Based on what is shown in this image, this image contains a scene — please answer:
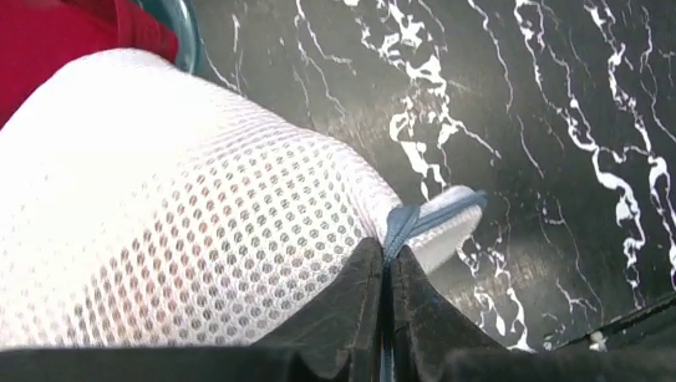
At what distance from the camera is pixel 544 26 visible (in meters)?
0.427

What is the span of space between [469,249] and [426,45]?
6.44 inches

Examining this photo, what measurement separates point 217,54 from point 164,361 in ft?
1.302

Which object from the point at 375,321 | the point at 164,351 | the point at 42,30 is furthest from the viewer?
the point at 42,30

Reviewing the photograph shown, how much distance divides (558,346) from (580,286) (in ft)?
0.166

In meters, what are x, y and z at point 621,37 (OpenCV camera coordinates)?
(0.241, -0.130, 0.432)

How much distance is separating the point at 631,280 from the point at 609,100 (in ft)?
0.493

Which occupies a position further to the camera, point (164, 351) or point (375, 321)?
point (375, 321)

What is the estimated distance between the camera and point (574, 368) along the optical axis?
1.25 inches

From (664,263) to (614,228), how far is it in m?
0.053

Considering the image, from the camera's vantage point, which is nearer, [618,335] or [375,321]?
[375,321]

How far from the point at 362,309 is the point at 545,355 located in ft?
0.208

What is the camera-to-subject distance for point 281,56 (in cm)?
41.1

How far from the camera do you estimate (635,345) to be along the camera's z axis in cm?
41.3

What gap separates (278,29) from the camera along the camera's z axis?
41.2 cm

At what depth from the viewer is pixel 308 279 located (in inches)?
5.67

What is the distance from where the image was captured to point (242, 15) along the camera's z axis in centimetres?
41.1

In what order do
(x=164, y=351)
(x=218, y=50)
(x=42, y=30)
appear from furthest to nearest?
1. (x=218, y=50)
2. (x=42, y=30)
3. (x=164, y=351)

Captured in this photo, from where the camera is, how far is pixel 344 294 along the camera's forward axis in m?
0.103

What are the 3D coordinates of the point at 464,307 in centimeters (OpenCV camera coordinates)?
(9.8, 9.0, 40.5)

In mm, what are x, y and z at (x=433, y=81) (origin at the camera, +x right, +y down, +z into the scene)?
(76, -86, 417)

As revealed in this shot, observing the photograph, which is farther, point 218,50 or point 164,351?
point 218,50

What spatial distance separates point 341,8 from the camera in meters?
0.417
